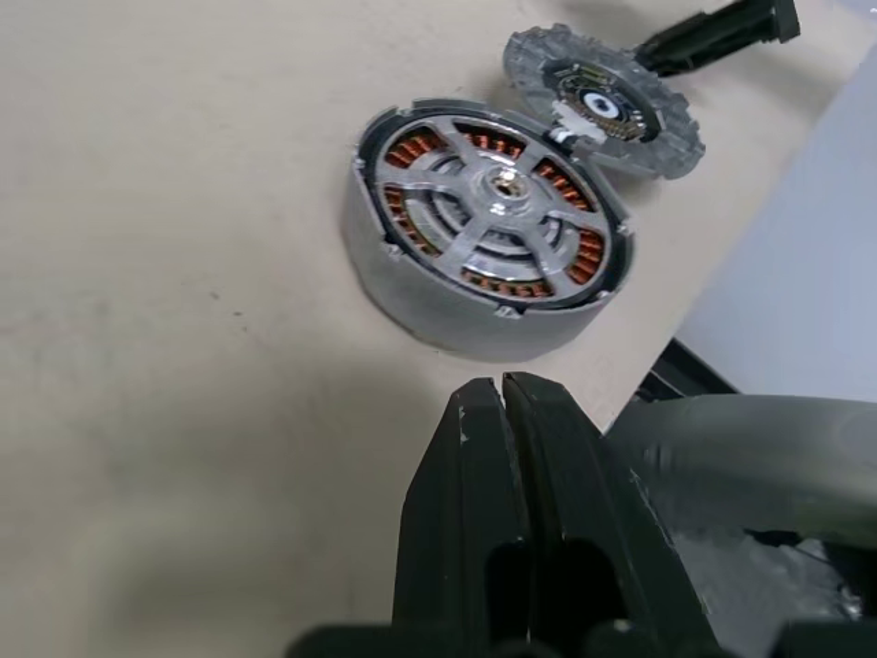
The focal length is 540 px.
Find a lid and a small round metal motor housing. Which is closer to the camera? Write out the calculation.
Lid: at (585, 88), depth ≈ 22.0 cm
Small round metal motor housing: at (491, 240), depth ≈ 16.0 cm
Compare the depths: 16.0 < 22.0
Closer: small round metal motor housing
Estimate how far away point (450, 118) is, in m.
0.178
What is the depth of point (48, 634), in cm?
9.7
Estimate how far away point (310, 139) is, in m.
0.183
